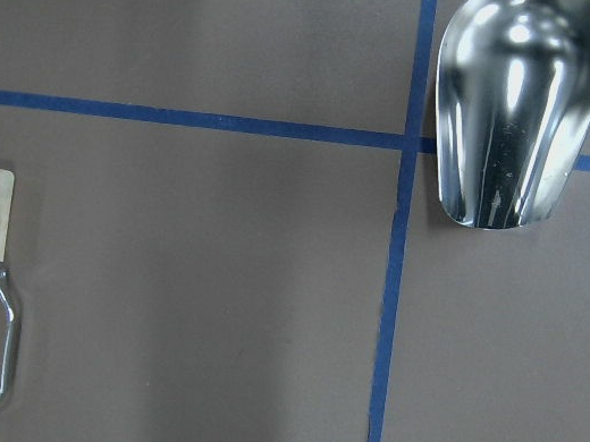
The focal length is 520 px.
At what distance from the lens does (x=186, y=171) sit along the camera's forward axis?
34.9 centimetres

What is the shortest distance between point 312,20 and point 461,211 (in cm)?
15.7

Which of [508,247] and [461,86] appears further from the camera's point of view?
[508,247]

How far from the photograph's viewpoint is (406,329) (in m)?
0.339

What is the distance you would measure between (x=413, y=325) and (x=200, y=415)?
15.2cm

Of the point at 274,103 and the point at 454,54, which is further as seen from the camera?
the point at 274,103

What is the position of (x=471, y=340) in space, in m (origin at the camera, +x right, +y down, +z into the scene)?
(0.113, 0.077, 0.336)

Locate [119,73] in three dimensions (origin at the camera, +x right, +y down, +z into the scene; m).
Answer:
(-0.118, -0.099, 0.354)

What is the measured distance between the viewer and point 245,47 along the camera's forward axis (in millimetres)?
349

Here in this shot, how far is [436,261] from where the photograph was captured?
13.34 inches

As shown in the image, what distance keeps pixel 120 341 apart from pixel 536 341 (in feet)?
0.887

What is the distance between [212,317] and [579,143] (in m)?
0.252

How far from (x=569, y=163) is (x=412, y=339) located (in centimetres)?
14.4

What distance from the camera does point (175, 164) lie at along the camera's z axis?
0.350 m

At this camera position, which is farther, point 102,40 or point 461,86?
point 102,40

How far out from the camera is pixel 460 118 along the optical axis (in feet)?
1.048

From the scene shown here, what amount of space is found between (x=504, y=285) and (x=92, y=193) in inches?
10.91

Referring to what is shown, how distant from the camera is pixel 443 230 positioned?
339 millimetres

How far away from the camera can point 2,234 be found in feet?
1.143

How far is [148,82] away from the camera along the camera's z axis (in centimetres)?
35.2

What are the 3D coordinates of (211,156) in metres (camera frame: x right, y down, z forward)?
(-0.055, -0.042, 0.349)
